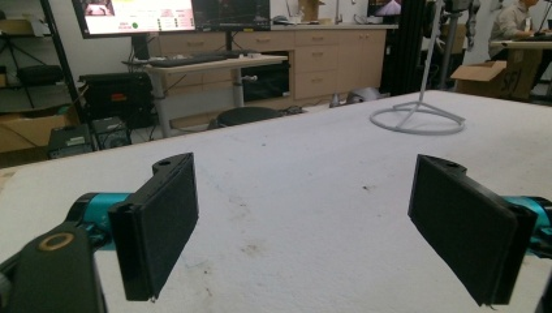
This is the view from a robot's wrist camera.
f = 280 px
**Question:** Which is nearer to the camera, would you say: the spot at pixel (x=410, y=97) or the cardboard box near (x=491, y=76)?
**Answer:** spot at pixel (x=410, y=97)

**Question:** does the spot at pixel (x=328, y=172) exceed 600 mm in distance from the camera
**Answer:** no

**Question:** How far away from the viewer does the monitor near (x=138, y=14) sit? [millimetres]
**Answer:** 1426

